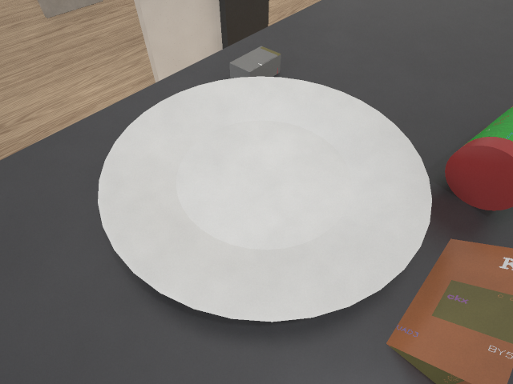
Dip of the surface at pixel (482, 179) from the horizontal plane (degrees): 90 degrees
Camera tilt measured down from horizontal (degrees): 50 degrees
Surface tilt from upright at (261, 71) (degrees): 0 degrees
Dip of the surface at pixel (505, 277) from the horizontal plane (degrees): 36 degrees
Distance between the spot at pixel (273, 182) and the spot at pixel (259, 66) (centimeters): 15 cm
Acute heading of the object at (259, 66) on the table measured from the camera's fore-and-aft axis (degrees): 41 degrees
